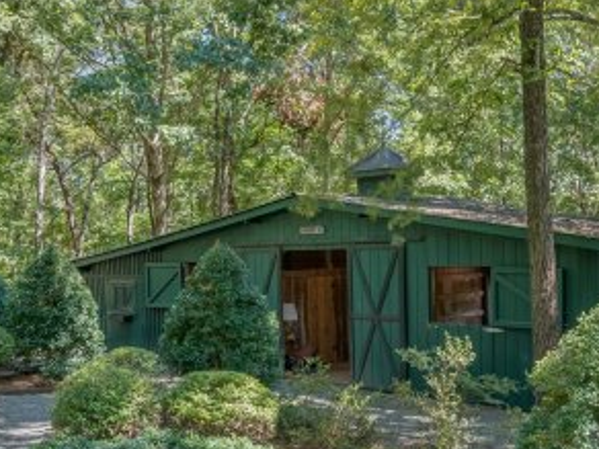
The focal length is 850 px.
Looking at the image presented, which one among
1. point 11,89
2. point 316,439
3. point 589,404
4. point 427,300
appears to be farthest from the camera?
point 11,89

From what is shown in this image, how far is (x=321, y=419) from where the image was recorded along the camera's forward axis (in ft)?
27.1

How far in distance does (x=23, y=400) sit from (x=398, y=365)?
491cm

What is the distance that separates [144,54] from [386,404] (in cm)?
1305

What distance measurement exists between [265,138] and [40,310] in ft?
38.8

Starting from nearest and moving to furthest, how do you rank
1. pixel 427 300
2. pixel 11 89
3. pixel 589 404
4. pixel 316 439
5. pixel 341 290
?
pixel 589 404 → pixel 316 439 → pixel 427 300 → pixel 341 290 → pixel 11 89

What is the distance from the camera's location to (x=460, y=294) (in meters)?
11.5

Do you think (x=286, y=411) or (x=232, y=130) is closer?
(x=286, y=411)

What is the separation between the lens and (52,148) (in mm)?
26432

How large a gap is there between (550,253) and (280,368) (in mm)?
3733

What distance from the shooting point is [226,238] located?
46.6ft

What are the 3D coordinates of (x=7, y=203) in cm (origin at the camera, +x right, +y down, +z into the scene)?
(-902, -55, 2785)

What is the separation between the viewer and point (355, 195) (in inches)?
471

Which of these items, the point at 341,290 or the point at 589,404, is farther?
the point at 341,290

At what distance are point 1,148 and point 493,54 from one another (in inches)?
731

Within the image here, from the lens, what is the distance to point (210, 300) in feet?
33.2

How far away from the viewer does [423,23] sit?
9089mm

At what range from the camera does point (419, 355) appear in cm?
751

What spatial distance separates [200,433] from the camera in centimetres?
799

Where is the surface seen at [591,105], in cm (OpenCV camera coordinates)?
(514, -207, 1467)

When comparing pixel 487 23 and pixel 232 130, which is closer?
pixel 487 23

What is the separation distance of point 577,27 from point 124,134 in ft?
40.2

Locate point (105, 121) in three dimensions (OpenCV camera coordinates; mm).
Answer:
(-4963, -2606, 23183)
